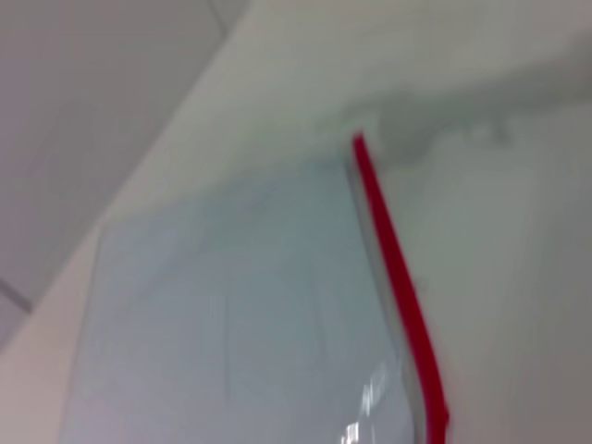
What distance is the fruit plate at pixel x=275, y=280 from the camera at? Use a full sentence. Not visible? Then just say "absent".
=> absent
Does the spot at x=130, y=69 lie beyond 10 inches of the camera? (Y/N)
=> Y.
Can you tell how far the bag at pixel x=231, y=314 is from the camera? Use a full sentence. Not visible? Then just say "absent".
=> The depth of the bag at pixel x=231, y=314 is 15.0 inches.
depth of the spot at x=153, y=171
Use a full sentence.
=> The estimated depth of the spot at x=153, y=171 from the camera is 21.4 inches.
